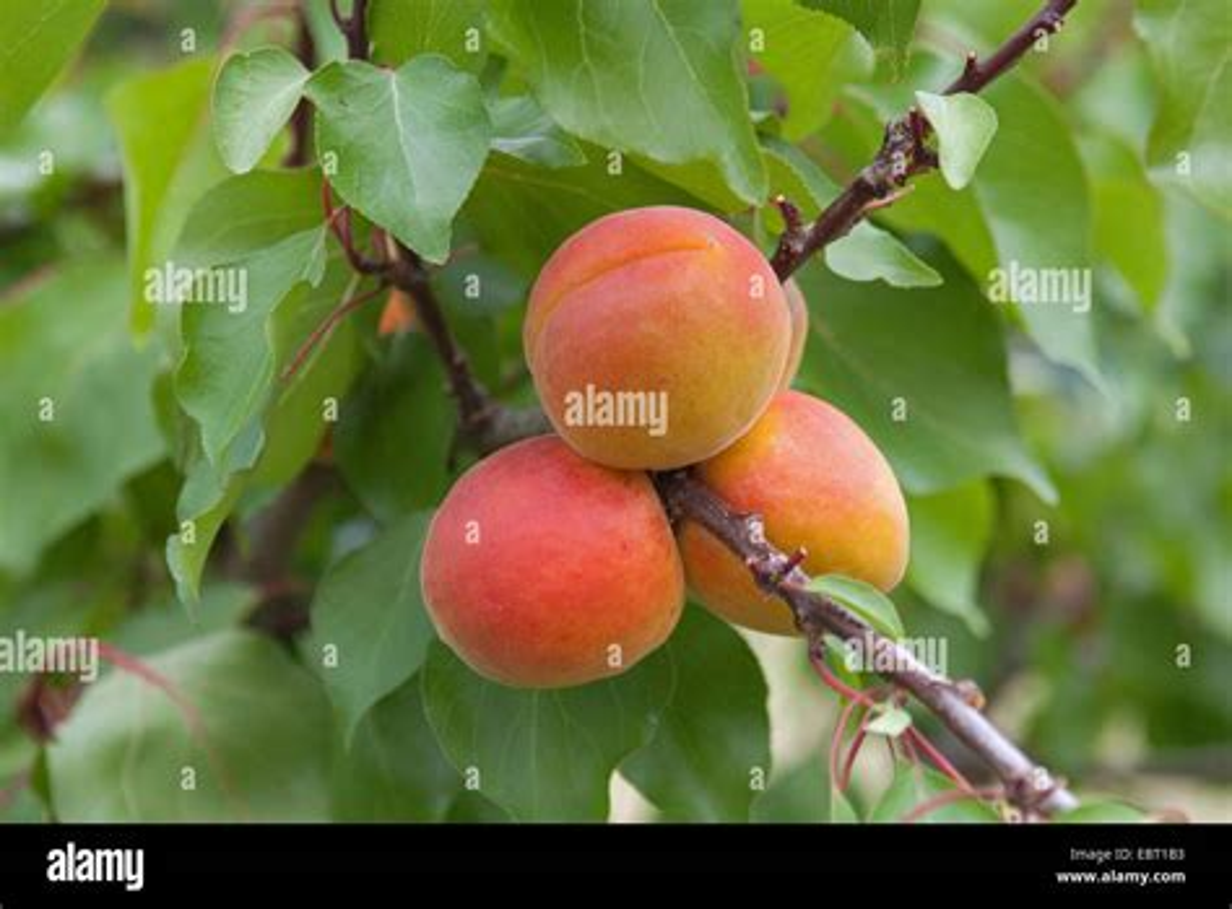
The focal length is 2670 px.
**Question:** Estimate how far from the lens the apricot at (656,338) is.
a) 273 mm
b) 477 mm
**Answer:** b)

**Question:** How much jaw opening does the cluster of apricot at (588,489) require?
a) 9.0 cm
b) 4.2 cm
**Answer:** a)

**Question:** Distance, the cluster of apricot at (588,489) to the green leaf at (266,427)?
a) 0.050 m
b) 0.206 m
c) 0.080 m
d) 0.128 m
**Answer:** c)

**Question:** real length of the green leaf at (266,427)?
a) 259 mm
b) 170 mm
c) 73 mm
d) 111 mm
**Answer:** c)

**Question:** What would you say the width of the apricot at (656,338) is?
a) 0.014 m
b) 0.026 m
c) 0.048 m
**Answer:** c)

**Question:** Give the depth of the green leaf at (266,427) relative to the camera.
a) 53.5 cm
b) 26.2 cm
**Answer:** a)

